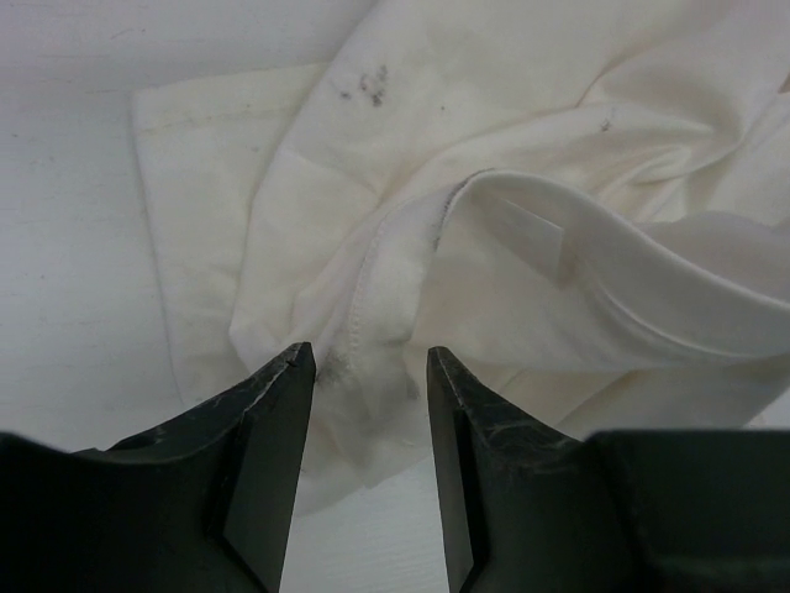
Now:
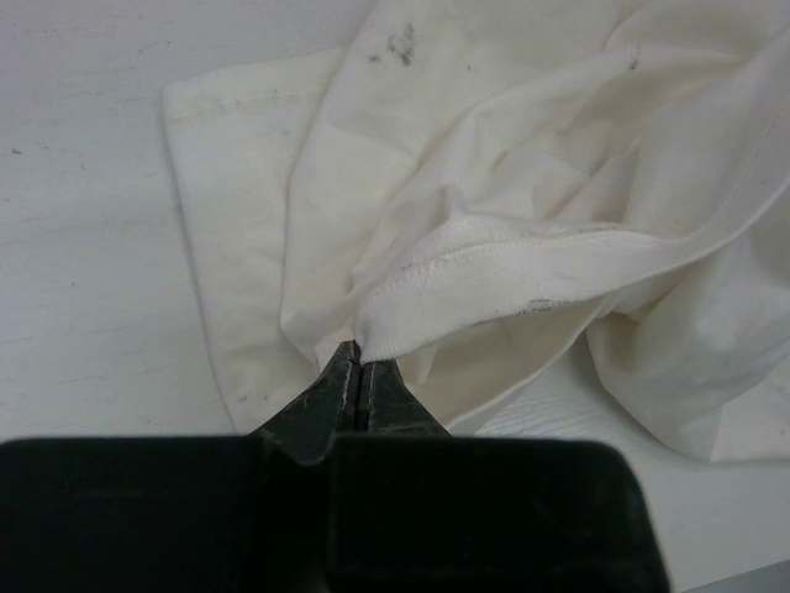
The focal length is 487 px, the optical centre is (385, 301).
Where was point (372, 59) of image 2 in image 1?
[342, 95]
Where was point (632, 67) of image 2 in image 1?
[604, 129]
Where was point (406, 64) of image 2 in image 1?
[376, 105]
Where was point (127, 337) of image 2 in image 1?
[92, 333]
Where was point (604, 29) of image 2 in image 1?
[588, 76]
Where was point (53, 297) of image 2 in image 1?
[22, 288]
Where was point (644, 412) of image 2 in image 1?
hidden
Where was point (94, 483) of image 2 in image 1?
on the gripper
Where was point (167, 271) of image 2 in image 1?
[132, 273]
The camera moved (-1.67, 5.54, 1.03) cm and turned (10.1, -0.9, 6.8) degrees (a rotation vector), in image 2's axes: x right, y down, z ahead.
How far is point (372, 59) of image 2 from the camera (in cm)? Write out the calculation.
Same point in image 1: (342, 95)
Lens distortion: small
Without the rotation = (342, 95) rotated by (-10.1, 0.9, -6.8) degrees = (334, 196)
Shift in y = 196 - 59 = 137 px
Pixels from centre = 196 - 301 = -105 px
Depth = (focal length * move down - pixels from centre * move ahead) / shift = (487 * 5.54 - (-105) * 1.03) / 137 = (2697.98 - (-108.15)) / 137 = 2806.13 / 137 = 20.5 cm
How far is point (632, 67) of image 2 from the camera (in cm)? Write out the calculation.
Same point in image 1: (604, 129)
Lens distortion: small
Without the rotation = (604, 129) rotated by (-10.1, 0.9, -6.8) degrees = (586, 196)
Shift in y = 196 - 67 = 129 px
Pixels from centre = 196 - 301 = -105 px
Depth = (focal length * move down - pixels from centre * move ahead) / shift = (487 * 5.54 - (-105) * 1.03) / 129 = (2697.98 - (-108.15)) / 129 = 2806.13 / 129 = 21.8 cm
